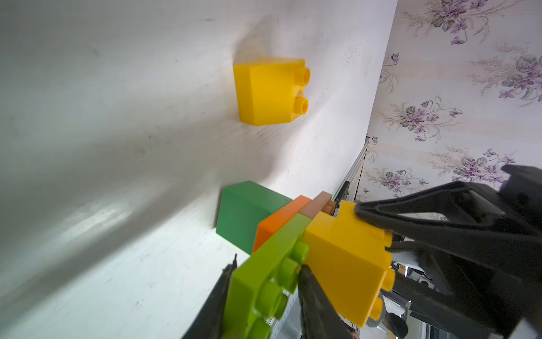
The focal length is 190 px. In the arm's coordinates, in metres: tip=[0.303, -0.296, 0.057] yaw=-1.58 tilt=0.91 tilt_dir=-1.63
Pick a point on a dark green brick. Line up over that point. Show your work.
Dark green brick: at (248, 213)
Going straight down, the gripper lands at: (203, 224)
Gap right in the picture ≈ 0.021 m
Gap up in the picture ≈ 0.006 m
Picture right, in the arm's axes = (cos(yaw), sin(yaw)) = (cos(-1.58), sin(-1.58)) = (-0.009, -1.000)
Picture up, in the arm's axes = (-sin(yaw), cos(yaw)) = (1.000, -0.009)
Move = gap right × picture right + gap up × picture up = 0.021 × (-0.009, -1.000) + 0.006 × (1.000, -0.009) = (0.006, -0.021) m
Target = tip + move = (0.303, -0.296) + (0.006, -0.021) = (0.309, -0.317) m
Distance to move = √(0.006² + (-0.021)²) = 0.022 m
Lined up to begin with (within 0.02 m)? 0.022 ≥ 0.02, so no
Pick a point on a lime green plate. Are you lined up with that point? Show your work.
Lime green plate: at (263, 281)
Going straight down, the gripper lands at: (203, 224)
Gap right in the picture ≈ -0.016 m, ignoring height (the point only appears right of the landing spot because of the viewpoint)
Gap up in the picture ≈ 0.026 m, ignoring height (the point only appears below the landing spot because of the viewpoint)
Picture right, in the arm's axes = (cos(yaw), sin(yaw)) = (cos(-1.58), sin(-1.58)) = (-0.009, -1.000)
Picture up, in the arm's axes = (-sin(yaw), cos(yaw)) = (1.000, -0.009)
Move = gap right × picture right + gap up × picture up = -0.016 × (-0.009, -1.000) + 0.026 × (1.000, -0.009) = (0.026, 0.016) m
Target = tip + move = (0.303, -0.296) + (0.026, 0.016) = (0.329, -0.280) m
Distance to move = √(0.026² + 0.016²) = 0.031 m
Lined up (within 0.02 m)? 0.031 ≥ 0.02, so no
